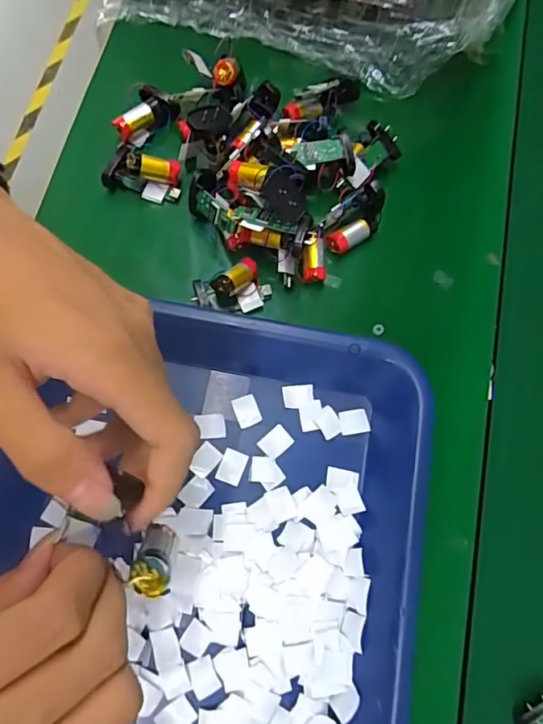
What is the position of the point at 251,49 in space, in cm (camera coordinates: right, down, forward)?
(-1.6, -26.0, 40.2)

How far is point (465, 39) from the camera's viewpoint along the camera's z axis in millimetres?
349

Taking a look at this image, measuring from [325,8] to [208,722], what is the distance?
1.602ft

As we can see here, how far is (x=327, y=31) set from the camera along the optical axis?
0.38 metres

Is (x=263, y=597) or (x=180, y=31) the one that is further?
(x=180, y=31)

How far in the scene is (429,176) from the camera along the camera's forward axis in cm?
49.8

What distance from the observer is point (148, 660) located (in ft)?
0.90

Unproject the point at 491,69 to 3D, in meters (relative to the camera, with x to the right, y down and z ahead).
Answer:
(0.192, -0.256, 0.423)

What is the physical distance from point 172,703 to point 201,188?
31.4 centimetres

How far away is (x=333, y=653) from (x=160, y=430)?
0.19 metres

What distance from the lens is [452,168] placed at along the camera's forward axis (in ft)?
1.60

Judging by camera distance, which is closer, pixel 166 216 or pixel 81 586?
pixel 81 586

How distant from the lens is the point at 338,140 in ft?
1.10

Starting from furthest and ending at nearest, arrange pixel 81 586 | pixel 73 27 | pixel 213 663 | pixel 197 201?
1. pixel 73 27
2. pixel 197 201
3. pixel 213 663
4. pixel 81 586

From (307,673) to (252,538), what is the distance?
0.08 m

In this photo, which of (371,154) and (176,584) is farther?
(371,154)

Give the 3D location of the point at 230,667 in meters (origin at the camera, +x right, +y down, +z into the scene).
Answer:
(-0.023, 0.173, 0.274)

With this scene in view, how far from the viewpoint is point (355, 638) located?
0.28 metres

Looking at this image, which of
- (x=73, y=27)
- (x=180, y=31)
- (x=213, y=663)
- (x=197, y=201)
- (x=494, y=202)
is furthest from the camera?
(x=73, y=27)

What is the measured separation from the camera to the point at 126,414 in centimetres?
17.1

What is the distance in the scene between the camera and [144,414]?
0.562 feet

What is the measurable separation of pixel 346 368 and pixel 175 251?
5.87 inches

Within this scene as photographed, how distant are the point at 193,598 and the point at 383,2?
1.370 feet
